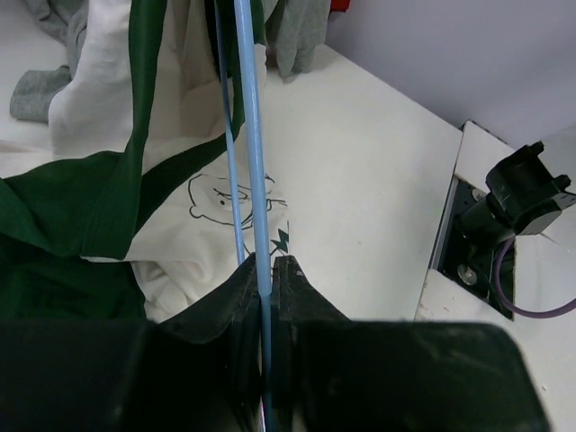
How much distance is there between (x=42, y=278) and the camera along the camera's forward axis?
0.27 meters

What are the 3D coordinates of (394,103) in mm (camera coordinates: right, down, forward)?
(199, -212, 631)

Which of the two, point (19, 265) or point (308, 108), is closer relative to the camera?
point (19, 265)

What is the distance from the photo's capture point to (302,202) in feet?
1.43

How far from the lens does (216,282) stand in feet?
1.06

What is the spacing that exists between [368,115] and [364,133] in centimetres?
5.0

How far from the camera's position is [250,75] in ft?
0.30

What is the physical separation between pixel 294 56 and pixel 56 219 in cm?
44.3

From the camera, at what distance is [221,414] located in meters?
0.07

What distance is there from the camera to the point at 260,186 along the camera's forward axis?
96mm

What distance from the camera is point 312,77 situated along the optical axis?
0.59 meters

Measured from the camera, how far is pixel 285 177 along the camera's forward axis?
1.469 ft

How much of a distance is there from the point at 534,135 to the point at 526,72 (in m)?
0.12

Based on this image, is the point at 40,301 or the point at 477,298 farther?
the point at 477,298

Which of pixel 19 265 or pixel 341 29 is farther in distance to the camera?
pixel 341 29

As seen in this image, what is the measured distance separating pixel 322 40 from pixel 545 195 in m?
0.38

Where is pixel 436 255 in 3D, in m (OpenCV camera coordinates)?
(0.201, 0.044, 0.462)

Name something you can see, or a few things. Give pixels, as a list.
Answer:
- thin light-blue hanger (255, 135)
